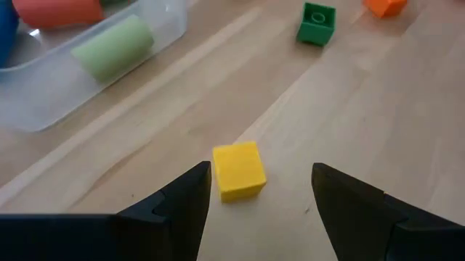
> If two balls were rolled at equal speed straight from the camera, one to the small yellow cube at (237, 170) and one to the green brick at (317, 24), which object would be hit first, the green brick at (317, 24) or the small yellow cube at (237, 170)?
The small yellow cube
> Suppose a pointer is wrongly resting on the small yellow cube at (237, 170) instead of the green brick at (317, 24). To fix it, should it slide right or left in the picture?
Right
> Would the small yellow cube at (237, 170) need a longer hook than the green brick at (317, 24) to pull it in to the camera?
No
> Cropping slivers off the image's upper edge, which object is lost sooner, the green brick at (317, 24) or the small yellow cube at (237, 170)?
The green brick
